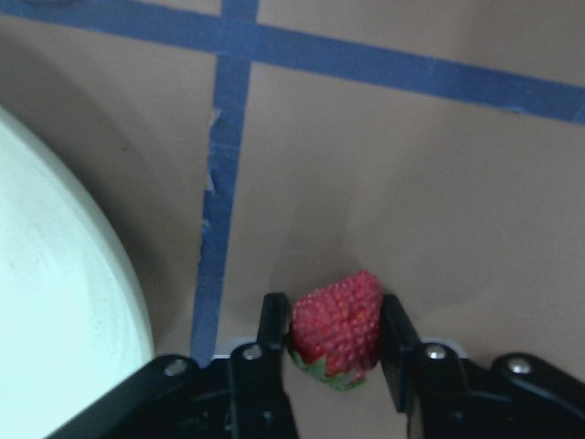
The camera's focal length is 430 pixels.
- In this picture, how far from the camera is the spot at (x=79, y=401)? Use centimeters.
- ~16.9 centimeters.
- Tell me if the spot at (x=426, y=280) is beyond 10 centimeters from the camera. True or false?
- True.
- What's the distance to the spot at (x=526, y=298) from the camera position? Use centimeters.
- ~14.5 centimeters.
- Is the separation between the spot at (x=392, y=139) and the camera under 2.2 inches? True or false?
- False.
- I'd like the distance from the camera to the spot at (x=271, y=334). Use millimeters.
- ~124 millimeters.
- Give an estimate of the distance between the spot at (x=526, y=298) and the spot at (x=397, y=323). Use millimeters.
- ~49 millimeters.
